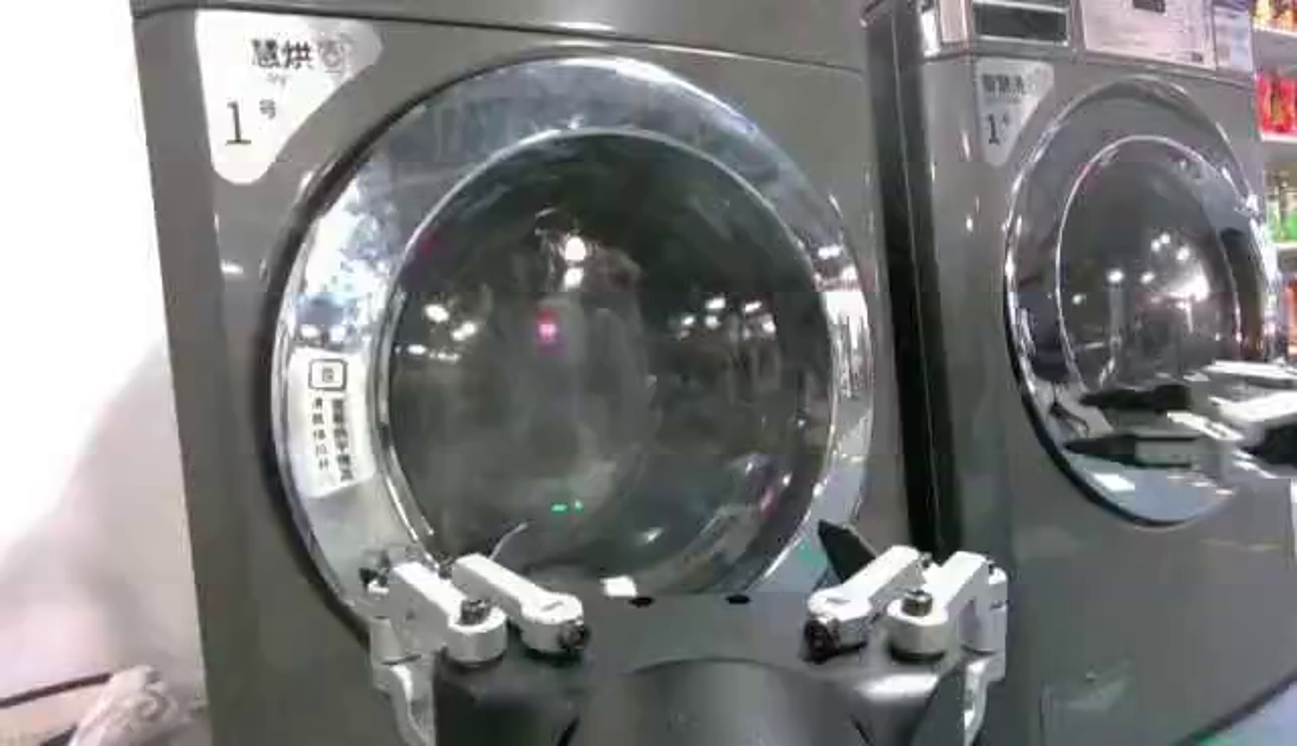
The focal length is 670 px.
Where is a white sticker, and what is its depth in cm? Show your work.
Pixel: (1016, 82)
Endpoints: (1014, 59), (1014, 144)
Span in pixels = 144 − 59 = 85 px
Actual span ≈ 10.0 cm
Distance from the camera = focal length × actual span / span in pixels = 670 × 10.0 / 85 = 78.8 cm
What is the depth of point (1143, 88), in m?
0.878
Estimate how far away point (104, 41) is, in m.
1.088
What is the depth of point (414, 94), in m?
0.522
